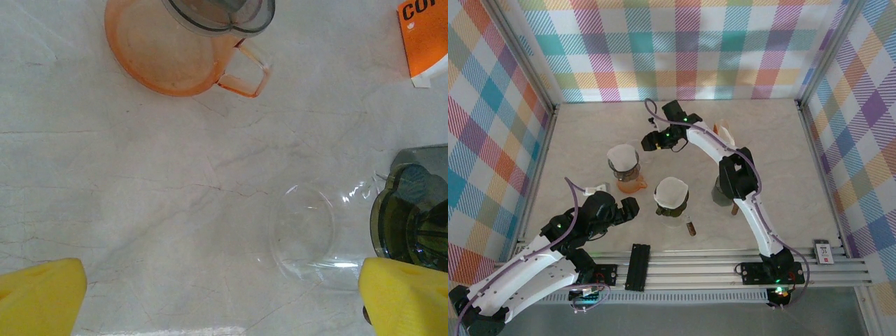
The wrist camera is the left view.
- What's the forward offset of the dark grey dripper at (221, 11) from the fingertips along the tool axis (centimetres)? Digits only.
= 11.0
